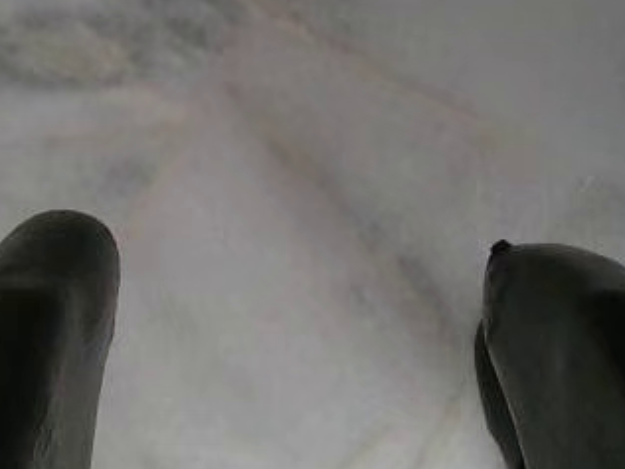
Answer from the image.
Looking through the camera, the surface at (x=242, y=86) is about 0.686 meters away.
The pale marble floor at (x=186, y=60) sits 0.690 meters from the camera.
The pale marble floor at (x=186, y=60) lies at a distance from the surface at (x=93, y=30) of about 0.092 meters.
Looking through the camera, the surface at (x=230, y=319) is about 0.690 meters away.
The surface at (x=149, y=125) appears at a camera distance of 0.695 meters.
